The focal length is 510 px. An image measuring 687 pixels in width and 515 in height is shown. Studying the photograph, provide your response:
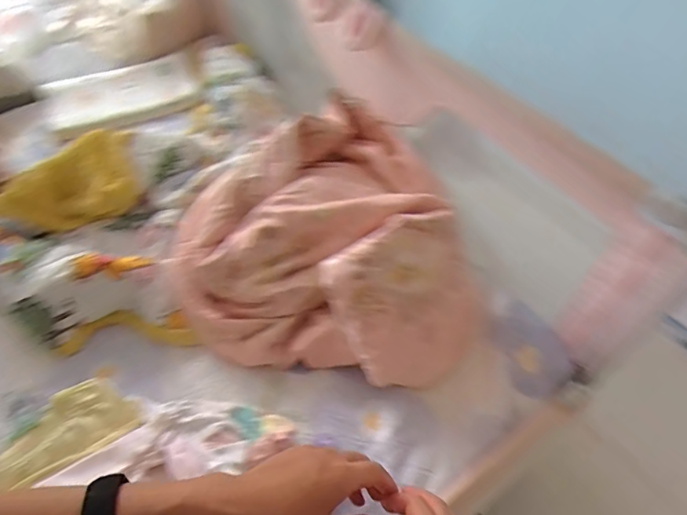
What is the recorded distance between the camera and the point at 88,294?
1.085 m

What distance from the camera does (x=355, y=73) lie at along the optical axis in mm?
1167

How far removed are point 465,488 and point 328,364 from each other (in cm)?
34.2

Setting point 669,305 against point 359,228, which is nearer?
point 669,305

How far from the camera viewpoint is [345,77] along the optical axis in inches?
46.13

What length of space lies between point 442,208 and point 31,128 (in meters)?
1.345

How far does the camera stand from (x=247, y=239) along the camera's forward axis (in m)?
1.077

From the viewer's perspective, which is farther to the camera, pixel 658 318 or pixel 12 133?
pixel 12 133

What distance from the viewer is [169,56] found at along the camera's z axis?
175.6 centimetres

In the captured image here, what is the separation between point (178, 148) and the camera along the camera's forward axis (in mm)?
1311

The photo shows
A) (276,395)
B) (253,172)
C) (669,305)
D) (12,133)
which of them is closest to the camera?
(669,305)

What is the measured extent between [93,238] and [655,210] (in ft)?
3.985

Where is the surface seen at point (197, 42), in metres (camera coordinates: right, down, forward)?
(-0.522, -0.769, 1.788)

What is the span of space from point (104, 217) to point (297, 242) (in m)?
0.575

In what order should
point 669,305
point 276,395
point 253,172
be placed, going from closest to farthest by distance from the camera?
point 669,305, point 276,395, point 253,172

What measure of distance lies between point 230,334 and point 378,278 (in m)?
0.349

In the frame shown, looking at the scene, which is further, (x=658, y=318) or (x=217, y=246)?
(x=217, y=246)

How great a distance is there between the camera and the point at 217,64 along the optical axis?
1684mm

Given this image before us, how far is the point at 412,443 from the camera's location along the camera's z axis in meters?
0.970

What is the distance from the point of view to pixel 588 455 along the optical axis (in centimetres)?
150.3

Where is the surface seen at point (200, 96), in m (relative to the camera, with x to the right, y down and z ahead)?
(-0.456, -0.514, 1.596)

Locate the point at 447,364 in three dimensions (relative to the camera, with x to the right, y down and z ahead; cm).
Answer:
(21.3, 22.2, 105.1)

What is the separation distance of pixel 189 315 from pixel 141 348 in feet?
0.449
